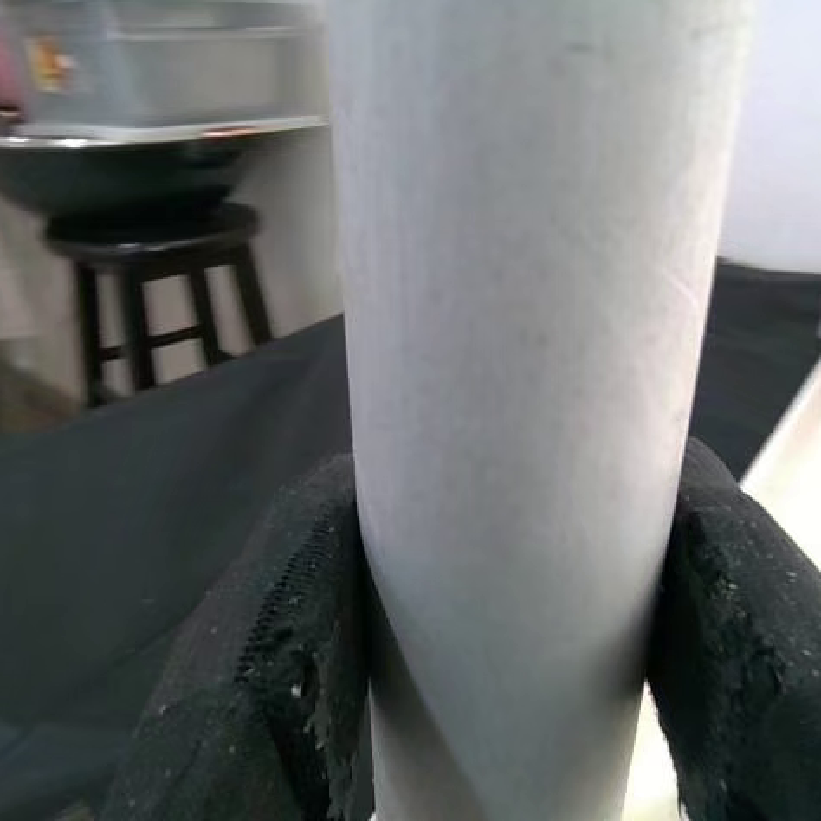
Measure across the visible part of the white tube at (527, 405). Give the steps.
Physical size ≈ 3.1 cm
Endpoints: (352, 405), (688, 405)
Size in pixels = 688 - 352 = 336 px
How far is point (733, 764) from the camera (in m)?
0.061
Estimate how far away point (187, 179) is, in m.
0.863
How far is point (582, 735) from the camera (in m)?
0.074
